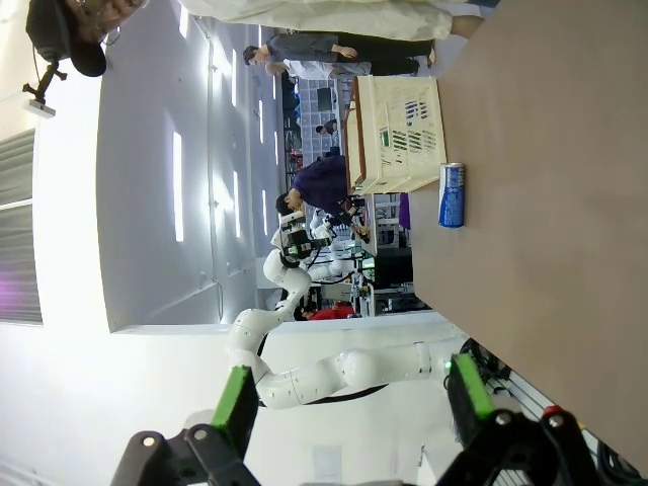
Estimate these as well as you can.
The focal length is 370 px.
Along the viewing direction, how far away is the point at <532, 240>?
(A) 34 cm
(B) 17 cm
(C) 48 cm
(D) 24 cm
C
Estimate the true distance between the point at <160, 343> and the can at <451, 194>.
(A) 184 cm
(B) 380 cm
A
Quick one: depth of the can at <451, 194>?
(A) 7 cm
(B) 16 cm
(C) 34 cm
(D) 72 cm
D
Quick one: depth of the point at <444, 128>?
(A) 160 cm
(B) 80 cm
B
